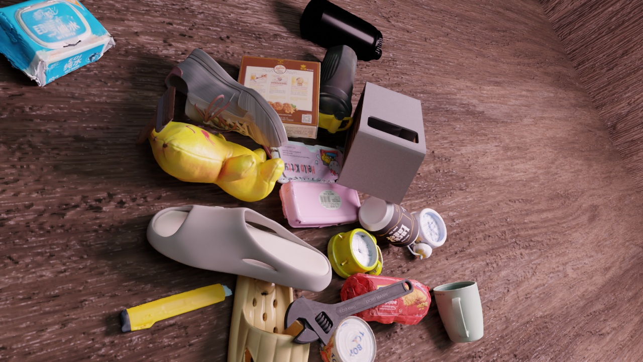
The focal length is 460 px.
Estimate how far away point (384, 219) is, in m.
0.829
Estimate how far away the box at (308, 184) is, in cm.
80.9
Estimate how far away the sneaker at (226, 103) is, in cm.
70.1
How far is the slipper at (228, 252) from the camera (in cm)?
63.5
